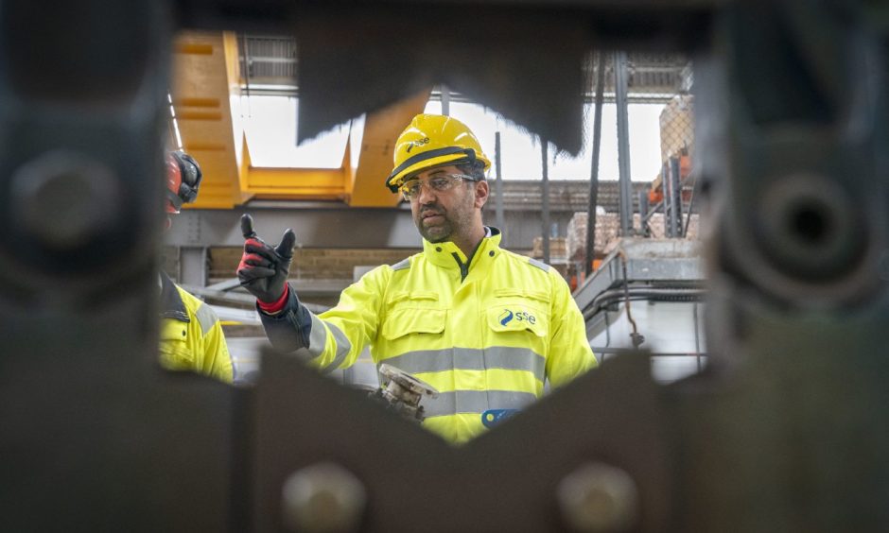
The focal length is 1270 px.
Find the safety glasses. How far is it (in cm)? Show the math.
Position in the image: (432, 184)
Edges: (399, 190), (475, 179)
Apparent span = sqrt((475 - 399)^2 + (190 - 179)^2) = 77 px
Physical span ≈ 20.5 cm
Depth = focal length * physical span / apparent span = 1270 * 20.5 / 77 = 338.1 cm
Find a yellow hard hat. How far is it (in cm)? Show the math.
Position in the image: (433, 146)
Edges: (393, 159), (474, 135)
Apparent span = sqrt((474 - 393)^2 + (159 - 135)^2) = 84 px
Physical span ≈ 22.2 cm
Depth = focal length * physical span / apparent span = 1270 * 22.2 / 84 = 335.6 cm
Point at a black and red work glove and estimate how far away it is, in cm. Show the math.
Position in the image: (265, 266)
Edges: (249, 214), (272, 310)
Apparent span = sqrt((272 - 249)^2 + (310 - 214)^2) = 99 px
Physical span ≈ 23.0 cm
Depth = focal length * physical span / apparent span = 1270 * 23.0 / 99 = 295.1 cm
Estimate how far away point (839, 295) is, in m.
1.481
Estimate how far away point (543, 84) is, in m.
1.534
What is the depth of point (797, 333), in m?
1.479
